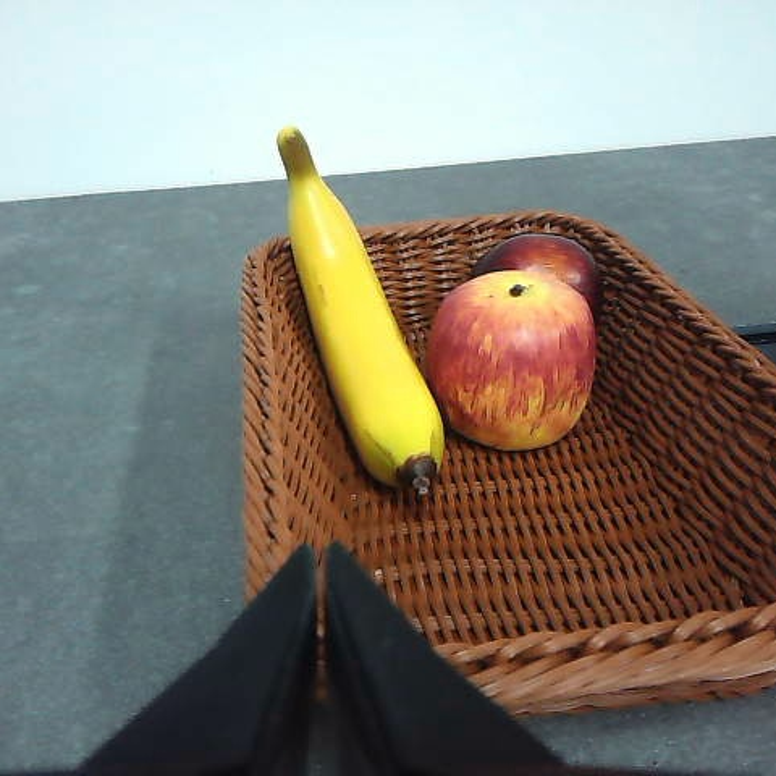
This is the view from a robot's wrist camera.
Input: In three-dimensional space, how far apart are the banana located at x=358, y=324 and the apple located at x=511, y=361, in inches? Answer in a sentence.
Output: The straight-line distance between the banana located at x=358, y=324 and the apple located at x=511, y=361 is 2.8 in.
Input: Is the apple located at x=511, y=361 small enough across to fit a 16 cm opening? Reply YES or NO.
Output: YES
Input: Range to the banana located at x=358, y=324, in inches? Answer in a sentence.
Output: In this image, the depth of the banana located at x=358, y=324 is roughly 12.8 in.
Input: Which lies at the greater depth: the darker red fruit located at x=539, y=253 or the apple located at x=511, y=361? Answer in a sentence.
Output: Checking the darker red fruit located at x=539, y=253 against the apple located at x=511, y=361, the farther from the camera turns out to be the darker red fruit.
